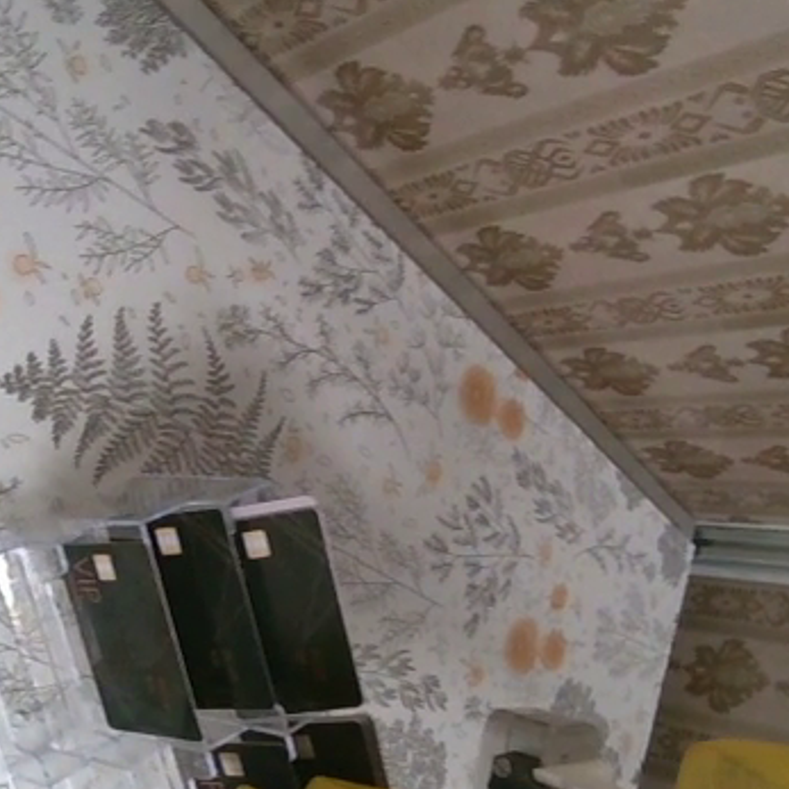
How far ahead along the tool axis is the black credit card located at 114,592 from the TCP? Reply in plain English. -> To be level with the black credit card located at 114,592, the gripper must still advance 22.6 centimeters.
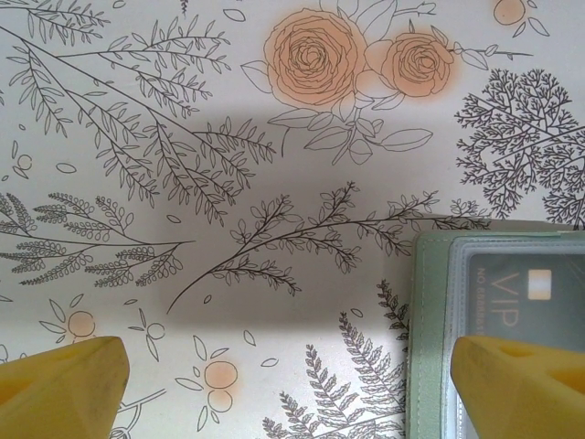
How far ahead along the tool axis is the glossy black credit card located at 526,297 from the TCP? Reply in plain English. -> To be level with the glossy black credit card located at 526,297, the gripper must still advance 3.7 centimeters.
